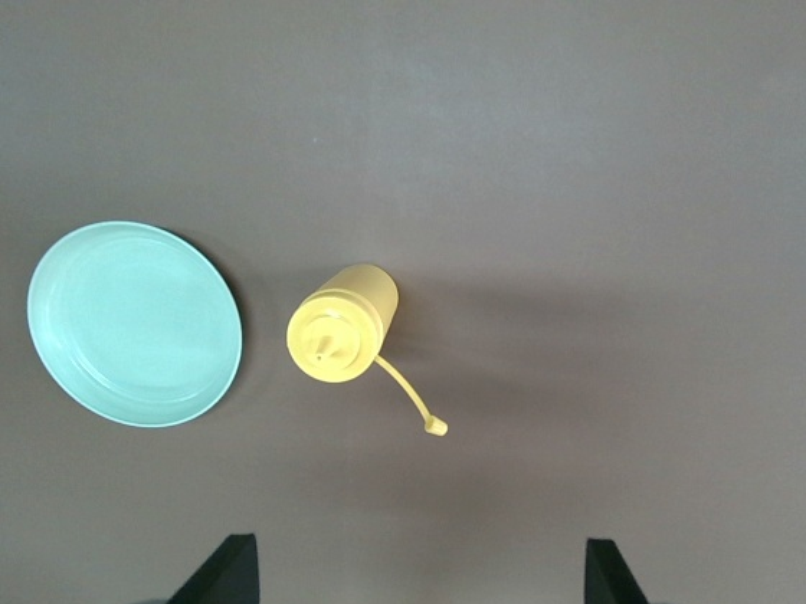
Q: I'm about to grab the mint-green plate at (136,330). How wide is it (centimetres)? No need to be exact. Leave out the unit.
A: 20
Q: How far into the scene is the mint-green plate at (136,330), counting from the camera (centimetres)? No need to be exact. Leave out the unit.
A: 54
